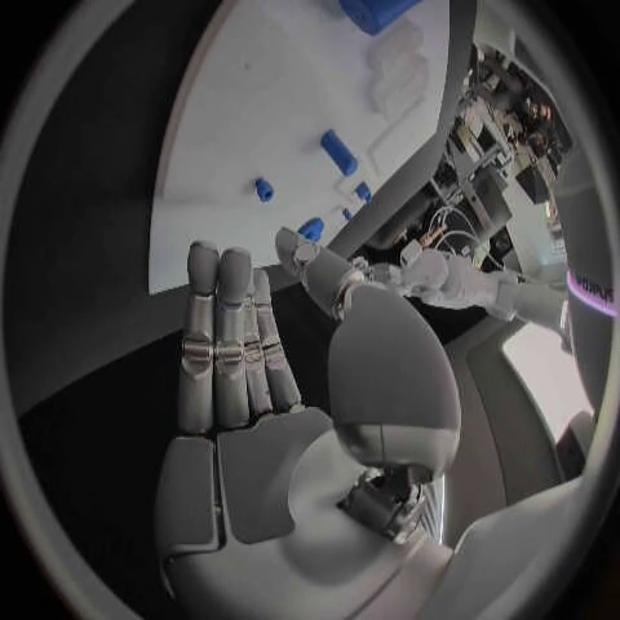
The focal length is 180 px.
### How far back from the lens is point (x=163, y=314)? No need to be exact. Spell it out.
two hundred seven millimetres

### Is point (x=172, y=262) farther from the camera than point (x=428, y=147), or is it the other way around?
point (x=428, y=147)

### For this photo, is point (x=191, y=150) or point (x=421, y=195) closer to the camera?
point (x=191, y=150)

### Point (x=339, y=248) — depth? No need to be exact. Spell it out.
five hundred eighty-one millimetres

### dist point (x=162, y=273) to point (x=339, y=248)? No need to be exact. Spell it out.
five hundred twenty-nine millimetres

### Estimate the distance from the camera to point (x=162, y=273). No need to be exact. Spell it out.
one hundred forty-six millimetres

